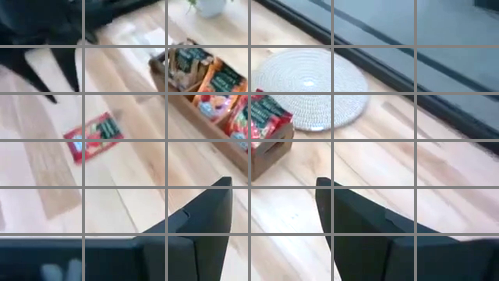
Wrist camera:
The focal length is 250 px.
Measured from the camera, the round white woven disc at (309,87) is 426 mm away.
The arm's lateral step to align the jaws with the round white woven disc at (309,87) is 90 mm right.
